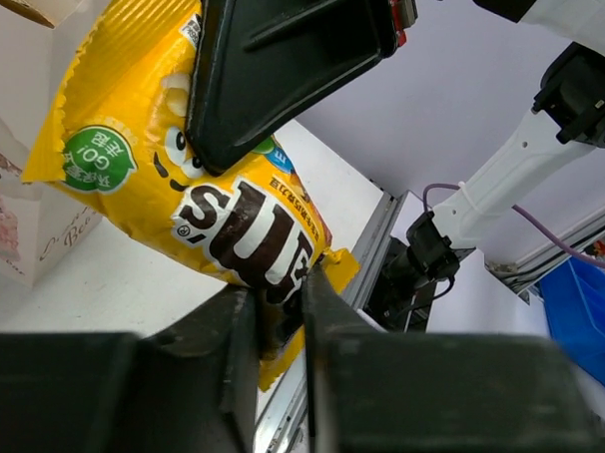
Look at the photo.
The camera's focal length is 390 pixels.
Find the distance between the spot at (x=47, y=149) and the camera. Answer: 0.085 metres
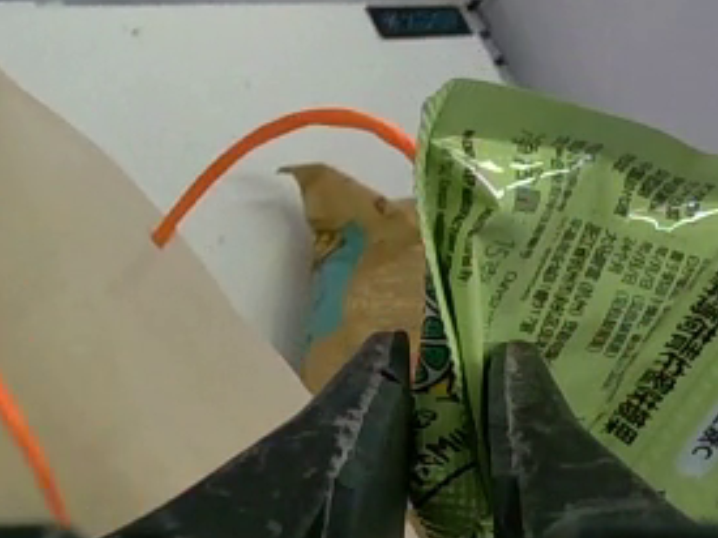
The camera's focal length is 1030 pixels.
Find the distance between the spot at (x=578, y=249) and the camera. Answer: 0.149 metres
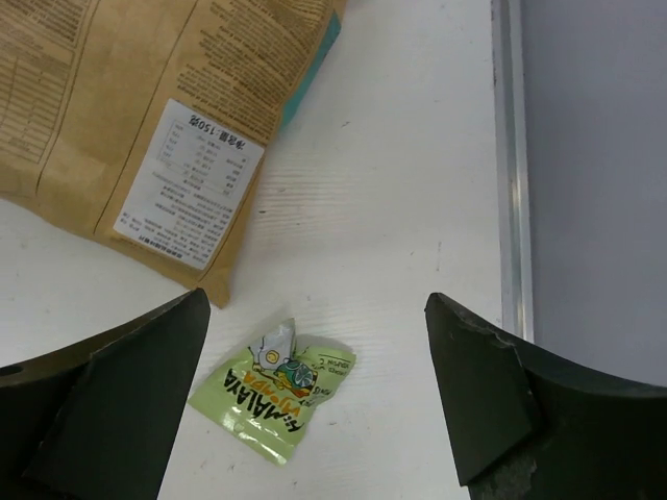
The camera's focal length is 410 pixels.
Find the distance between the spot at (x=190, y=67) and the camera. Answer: 0.213 metres
